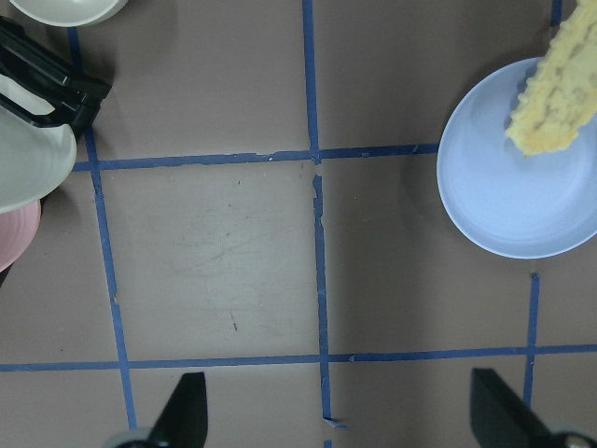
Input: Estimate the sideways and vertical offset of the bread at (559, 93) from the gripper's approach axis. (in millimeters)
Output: Go 226 mm right and 153 mm up.
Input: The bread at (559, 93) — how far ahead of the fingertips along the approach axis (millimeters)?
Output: It's 253 mm.
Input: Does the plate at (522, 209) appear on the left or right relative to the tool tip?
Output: right
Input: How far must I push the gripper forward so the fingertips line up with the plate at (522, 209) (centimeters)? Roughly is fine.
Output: Around 31 cm to go.
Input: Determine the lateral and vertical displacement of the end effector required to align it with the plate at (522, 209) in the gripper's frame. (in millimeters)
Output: You'd move 224 mm right and 42 mm up.
